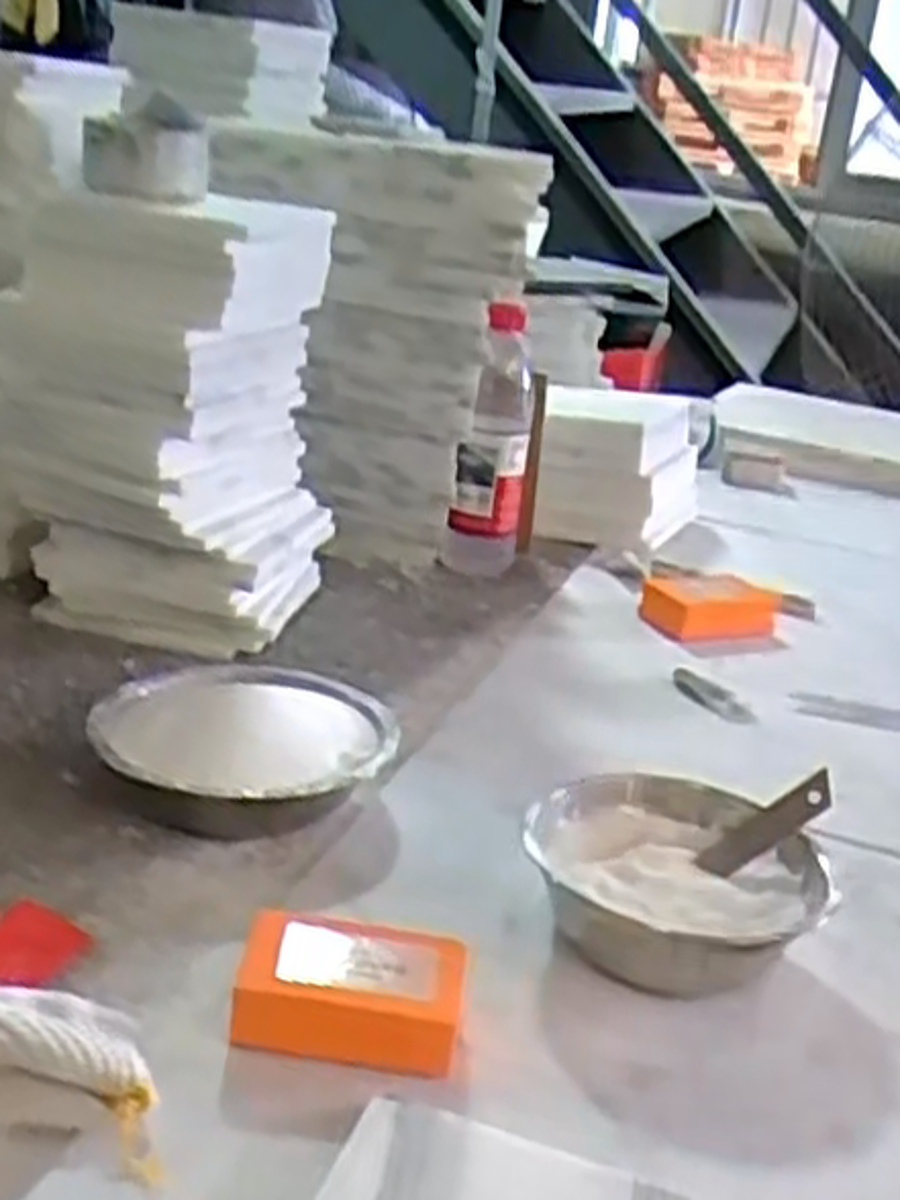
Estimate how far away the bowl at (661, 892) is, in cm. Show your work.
Endpoints: (545, 888), (835, 890)
Actual span ≈ 14.1 cm
Apparent span = √((835 − 545)² + (890 − 888)²) = 290 px
Focal length ≈ 1410 px
Depth = focal length × actual span / apparent span = 1410 × 14.1 / 290 = 68.6 cm
